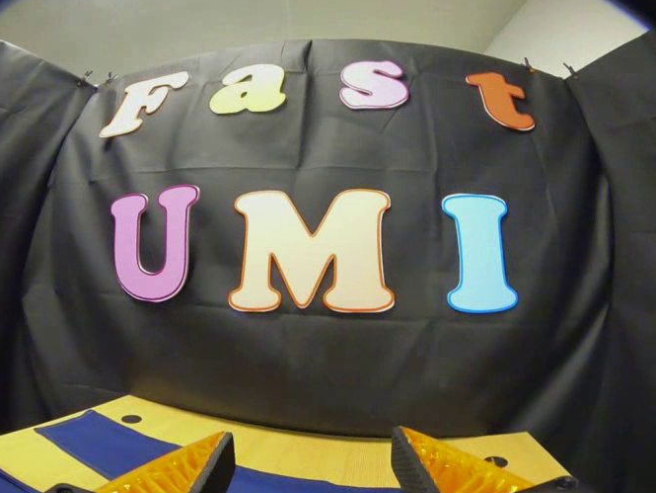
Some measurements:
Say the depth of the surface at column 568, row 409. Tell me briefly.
The surface at column 568, row 409 sits about 591 millimeters away.
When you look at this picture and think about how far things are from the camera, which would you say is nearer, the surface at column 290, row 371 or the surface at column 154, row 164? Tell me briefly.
The surface at column 290, row 371 is nearer the lens.
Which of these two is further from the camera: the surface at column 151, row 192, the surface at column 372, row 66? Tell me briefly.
It's the surface at column 372, row 66.
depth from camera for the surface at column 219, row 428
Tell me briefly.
About 575 millimeters from the camera.
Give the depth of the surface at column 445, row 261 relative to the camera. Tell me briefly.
Roughly 671 millimeters.
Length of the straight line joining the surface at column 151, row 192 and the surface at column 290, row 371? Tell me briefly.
Roughly 637 millimeters in a straight line.
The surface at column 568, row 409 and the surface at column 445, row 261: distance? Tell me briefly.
approx 646 millimeters
